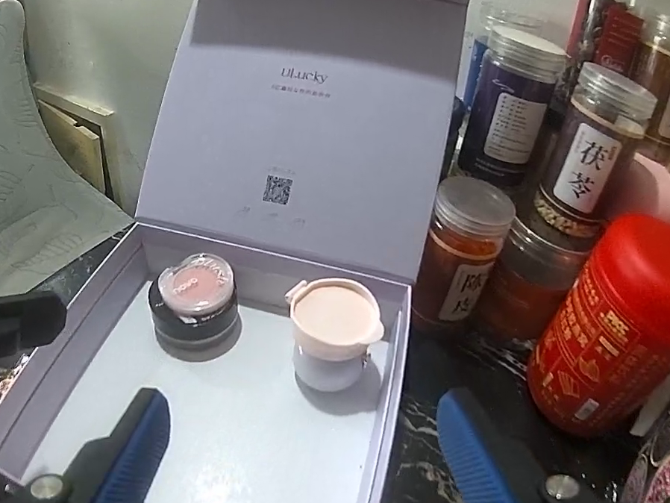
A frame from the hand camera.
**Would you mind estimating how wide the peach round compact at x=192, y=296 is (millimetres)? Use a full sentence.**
The physical width of the peach round compact at x=192, y=296 comes out to 63 millimeters.

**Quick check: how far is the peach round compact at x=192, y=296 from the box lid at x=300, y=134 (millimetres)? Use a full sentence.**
In the real scene, the peach round compact at x=192, y=296 and the box lid at x=300, y=134 are separated by 139 millimeters, point to point.

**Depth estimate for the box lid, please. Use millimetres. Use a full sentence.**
The box lid appears at a camera distance of 321 millimeters.

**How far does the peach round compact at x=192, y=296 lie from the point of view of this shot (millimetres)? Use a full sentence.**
From the look of it, the peach round compact at x=192, y=296 is 315 millimeters from the camera.

